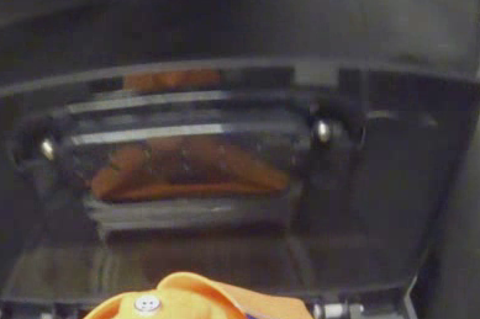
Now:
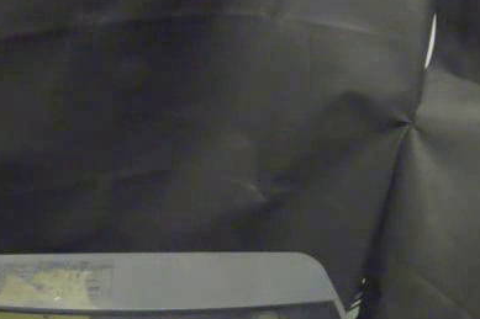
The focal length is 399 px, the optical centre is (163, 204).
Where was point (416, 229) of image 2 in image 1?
[477, 199]
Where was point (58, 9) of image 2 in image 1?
out of view
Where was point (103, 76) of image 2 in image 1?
[148, 49]
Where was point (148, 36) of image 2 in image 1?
[191, 4]
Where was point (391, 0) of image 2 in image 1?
out of view
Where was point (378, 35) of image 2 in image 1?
out of view
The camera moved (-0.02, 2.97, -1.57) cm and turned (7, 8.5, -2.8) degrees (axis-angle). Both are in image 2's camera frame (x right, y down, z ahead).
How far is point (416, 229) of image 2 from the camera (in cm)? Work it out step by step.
Match in image 1: (477, 199)
Lens distortion: too large to triangulate
Estimated depth: about 58.5 cm
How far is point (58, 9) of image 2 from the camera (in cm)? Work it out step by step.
Match in image 1: out of view, so can't triangulate
Estimated depth: about 51.0 cm
